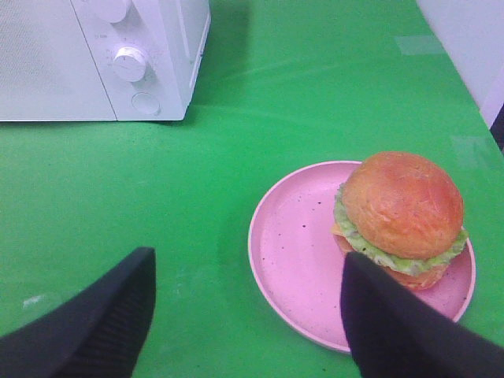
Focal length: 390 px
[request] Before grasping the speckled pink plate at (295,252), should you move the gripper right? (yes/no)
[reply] yes
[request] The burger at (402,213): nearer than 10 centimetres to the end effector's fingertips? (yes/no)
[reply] no
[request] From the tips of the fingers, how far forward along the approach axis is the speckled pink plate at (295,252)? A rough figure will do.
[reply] About 25 centimetres along the axis.
